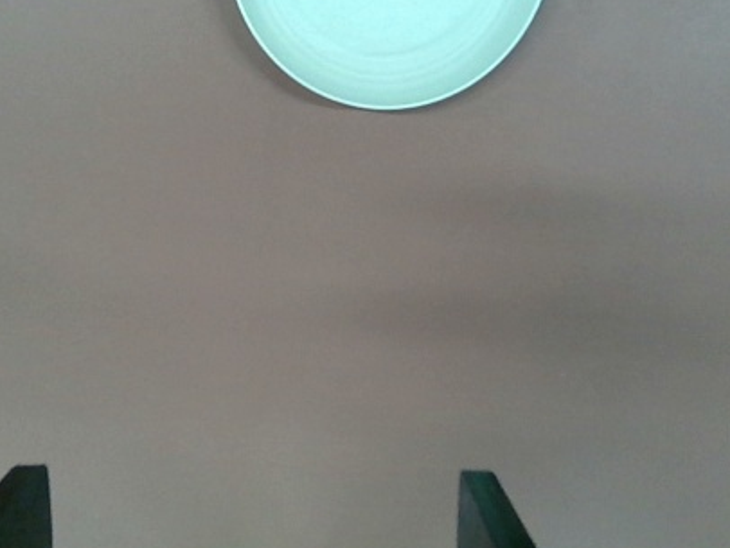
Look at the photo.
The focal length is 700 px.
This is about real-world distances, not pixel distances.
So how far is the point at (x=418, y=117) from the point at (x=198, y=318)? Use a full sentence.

Measured in 3D, the distance from the point at (x=418, y=117) to the point at (x=198, y=318) is 24.4cm.

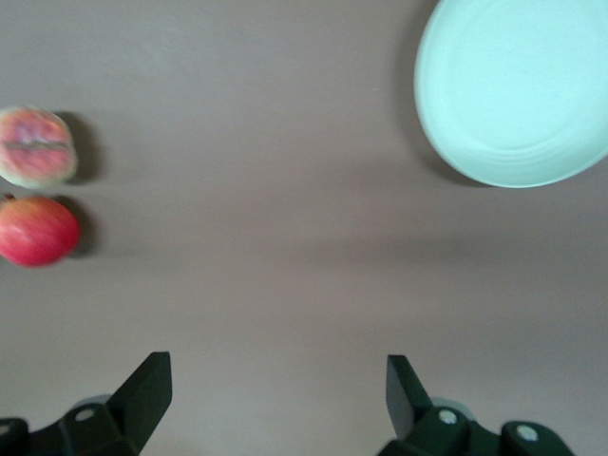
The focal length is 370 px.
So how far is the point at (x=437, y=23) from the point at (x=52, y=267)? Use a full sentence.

Measured in 3D, the distance from the point at (x=437, y=23) to the point at (x=52, y=267) is 52.1cm.

